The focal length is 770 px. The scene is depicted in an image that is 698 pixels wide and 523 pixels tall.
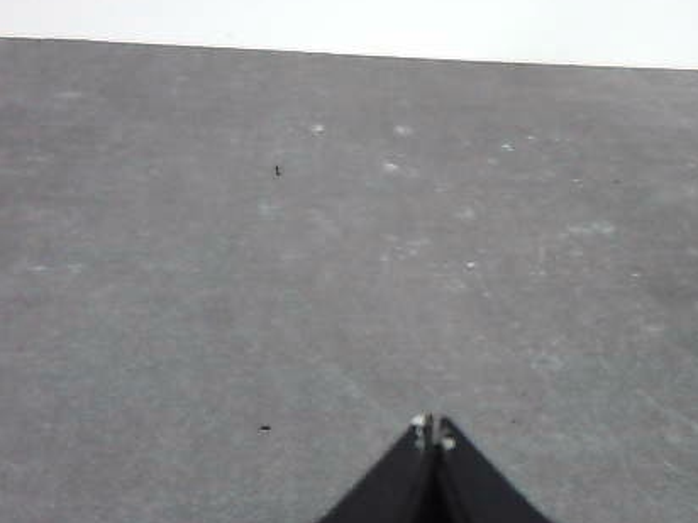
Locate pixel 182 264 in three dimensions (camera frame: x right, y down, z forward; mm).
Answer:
(-88, 2, 422)

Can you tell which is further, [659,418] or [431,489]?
[659,418]

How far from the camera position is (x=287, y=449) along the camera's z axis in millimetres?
304

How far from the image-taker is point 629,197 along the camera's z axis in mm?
521

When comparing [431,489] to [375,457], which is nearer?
[431,489]

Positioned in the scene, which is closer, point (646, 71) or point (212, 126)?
point (212, 126)

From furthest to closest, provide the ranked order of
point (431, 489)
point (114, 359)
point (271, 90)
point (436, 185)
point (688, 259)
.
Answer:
point (271, 90) → point (436, 185) → point (688, 259) → point (114, 359) → point (431, 489)

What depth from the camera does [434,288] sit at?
16.12 inches

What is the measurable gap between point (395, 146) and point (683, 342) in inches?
10.98

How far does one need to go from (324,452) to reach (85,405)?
0.100 m

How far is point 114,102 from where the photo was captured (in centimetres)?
62.8

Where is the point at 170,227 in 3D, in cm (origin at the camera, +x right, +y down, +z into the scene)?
(-10.2, -1.9, 45.7)

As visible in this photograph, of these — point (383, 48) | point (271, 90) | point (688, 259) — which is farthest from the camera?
point (383, 48)

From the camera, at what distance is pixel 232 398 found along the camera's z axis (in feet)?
1.081

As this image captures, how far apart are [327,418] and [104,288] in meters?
0.148

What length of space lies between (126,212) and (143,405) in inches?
6.92

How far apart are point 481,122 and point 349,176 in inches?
6.46

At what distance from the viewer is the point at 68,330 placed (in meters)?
0.368

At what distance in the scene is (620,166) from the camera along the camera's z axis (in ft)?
1.870

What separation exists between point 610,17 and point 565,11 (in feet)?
0.163

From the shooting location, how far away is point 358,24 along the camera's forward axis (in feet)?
2.505

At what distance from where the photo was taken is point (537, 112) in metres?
0.665

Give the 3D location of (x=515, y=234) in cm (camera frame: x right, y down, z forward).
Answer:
(10.2, -1.7, 46.6)
